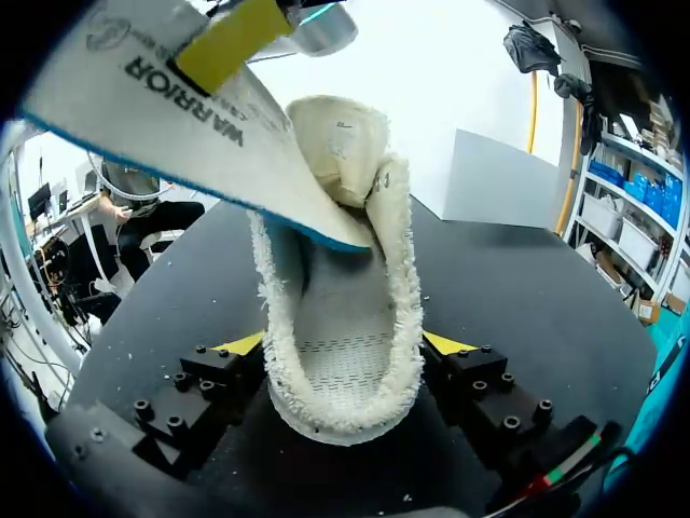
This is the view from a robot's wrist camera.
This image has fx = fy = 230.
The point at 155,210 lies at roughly 970 millimeters from the camera.
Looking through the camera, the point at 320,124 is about 156 millimeters away.
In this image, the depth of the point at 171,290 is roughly 161 millimeters.
